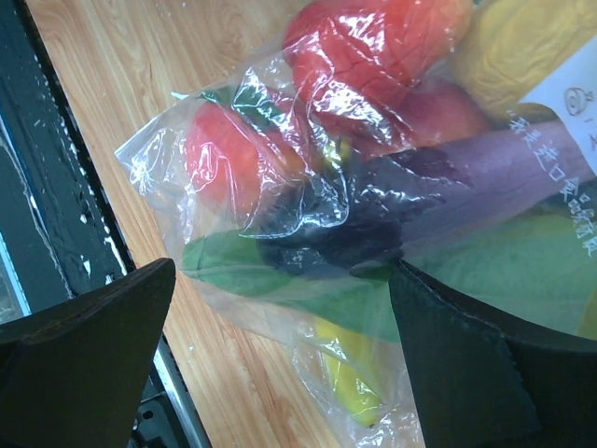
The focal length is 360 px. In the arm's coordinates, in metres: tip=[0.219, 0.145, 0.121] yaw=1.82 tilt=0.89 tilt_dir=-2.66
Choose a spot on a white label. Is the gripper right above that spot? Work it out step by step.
White label: pixel (569, 91)
Where the gripper would land: (280, 269)
Error right in the image: about 0.107 m
Error up in the image: about 0.068 m
Image right, in the arm's axes = (cos(yaw), sin(yaw)) = (cos(1.82), sin(1.82)) = (-0.247, 0.969)
Image up, in the arm's axes = (-sin(yaw), cos(yaw)) = (-0.969, -0.247)
Move = error right * image right + error up * image up = 0.107 * (-0.247, 0.969) + 0.068 * (-0.969, -0.247) = (-0.092, 0.087) m
New position = tip + move = (0.219, 0.145) + (-0.092, 0.087) = (0.127, 0.232) m
Distance to move = sqrt((-0.092)^2 + 0.087^2) = 0.127 m
Lined up (within 0.02 m)? 0.127 >= 0.02, so no
